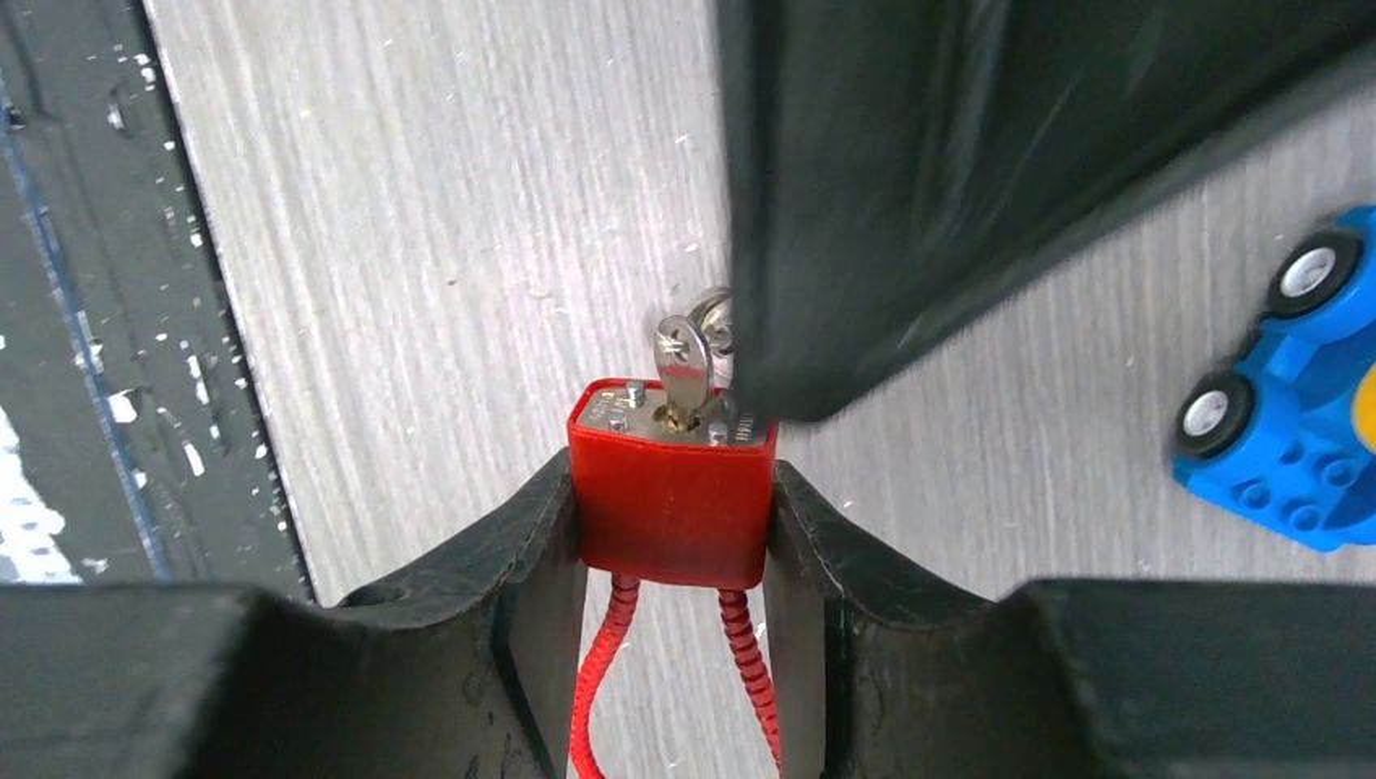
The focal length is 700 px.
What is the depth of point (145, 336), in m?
0.265
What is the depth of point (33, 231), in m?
0.258
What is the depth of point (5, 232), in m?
0.259
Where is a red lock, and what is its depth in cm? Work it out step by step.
Pixel: (670, 479)
Endpoints: (574, 476), (771, 491)
Apparent span = sqrt((771 - 574)^2 + (491 - 476)^2) = 198 px
Physical span: about 3.2 cm
Depth = focal length * physical span / apparent span = 700 * 3.2 / 198 = 11.3 cm
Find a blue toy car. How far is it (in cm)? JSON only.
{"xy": [1277, 414], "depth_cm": 19.8}
